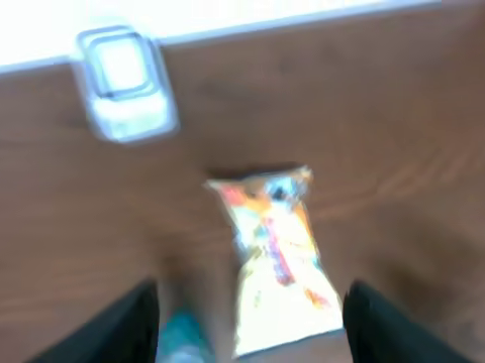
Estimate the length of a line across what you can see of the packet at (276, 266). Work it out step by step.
True span ≈ 22.2 cm
Edge pixels: (260, 167), (289, 342)
Apparent span = √((289 - 260)² + (342 - 167)²) = 177 px
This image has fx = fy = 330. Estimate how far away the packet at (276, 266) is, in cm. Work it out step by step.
Distance = focal length · true span / apparent span = 330 · 22.2 / 177 = 41.4 cm
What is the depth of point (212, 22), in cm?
51.1
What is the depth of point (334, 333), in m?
0.395
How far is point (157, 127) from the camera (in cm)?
44.4
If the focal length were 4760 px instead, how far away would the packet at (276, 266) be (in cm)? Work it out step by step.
Distance = focal length · true span / apparent span = 4760 · 22.2 / 177 = 597.0 cm
